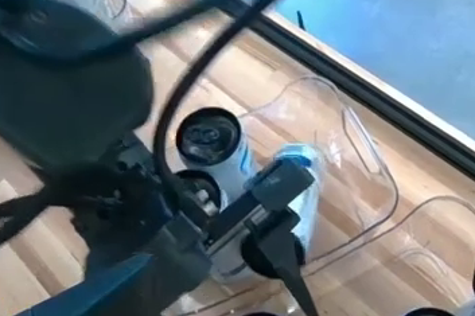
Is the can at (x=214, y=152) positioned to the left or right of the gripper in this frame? left
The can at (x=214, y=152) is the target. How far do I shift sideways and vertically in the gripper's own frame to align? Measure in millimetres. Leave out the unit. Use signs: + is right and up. -63, -34
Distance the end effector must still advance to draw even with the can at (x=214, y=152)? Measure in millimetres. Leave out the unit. 237
